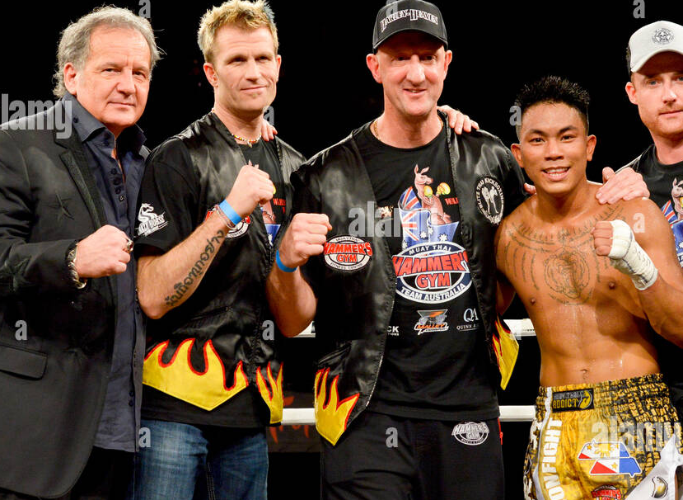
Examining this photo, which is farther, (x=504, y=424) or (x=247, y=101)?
(x=504, y=424)

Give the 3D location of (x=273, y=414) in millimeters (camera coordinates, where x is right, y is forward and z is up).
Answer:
(-145, 2178, -355)

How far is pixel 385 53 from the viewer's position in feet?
7.30

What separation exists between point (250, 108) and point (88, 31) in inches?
14.7

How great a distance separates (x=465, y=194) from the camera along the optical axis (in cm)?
217

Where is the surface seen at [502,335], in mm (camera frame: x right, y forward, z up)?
(354, 2190, -187)

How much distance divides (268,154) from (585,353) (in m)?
0.83

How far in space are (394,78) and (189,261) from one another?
1.98 feet

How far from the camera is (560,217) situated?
7.05 ft

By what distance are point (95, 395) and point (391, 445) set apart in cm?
60

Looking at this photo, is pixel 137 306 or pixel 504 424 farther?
pixel 504 424

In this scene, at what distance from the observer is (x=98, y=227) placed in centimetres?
206

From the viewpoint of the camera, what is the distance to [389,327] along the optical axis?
2.11m

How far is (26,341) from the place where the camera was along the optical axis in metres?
1.96

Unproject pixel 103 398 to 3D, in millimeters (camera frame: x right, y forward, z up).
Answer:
(-465, 1994, -291)

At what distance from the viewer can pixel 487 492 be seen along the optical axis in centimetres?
207

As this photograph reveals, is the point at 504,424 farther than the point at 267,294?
Yes

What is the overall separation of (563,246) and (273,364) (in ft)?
2.21

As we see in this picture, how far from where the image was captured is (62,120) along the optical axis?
2.12 metres

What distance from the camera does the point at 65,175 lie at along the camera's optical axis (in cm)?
206

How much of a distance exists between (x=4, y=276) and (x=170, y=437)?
0.47 metres
